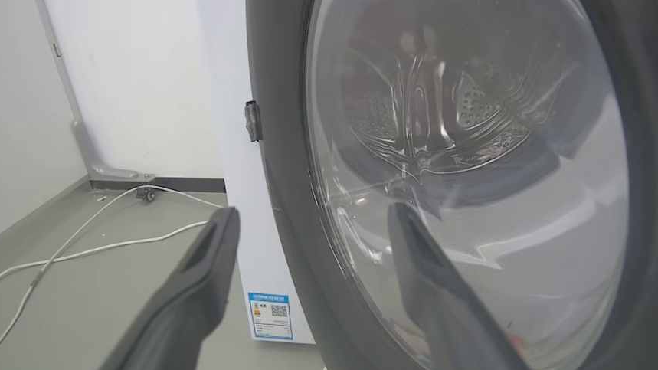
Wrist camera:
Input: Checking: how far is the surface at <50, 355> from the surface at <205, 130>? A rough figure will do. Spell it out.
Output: Sixty-nine centimetres
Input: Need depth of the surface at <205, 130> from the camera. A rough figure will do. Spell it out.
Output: One hundred fifteen centimetres
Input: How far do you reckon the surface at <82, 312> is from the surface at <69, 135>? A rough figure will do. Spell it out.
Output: Sixty-one centimetres
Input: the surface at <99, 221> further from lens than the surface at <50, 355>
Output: Yes
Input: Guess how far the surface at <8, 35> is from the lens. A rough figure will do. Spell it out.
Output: Ninety-two centimetres
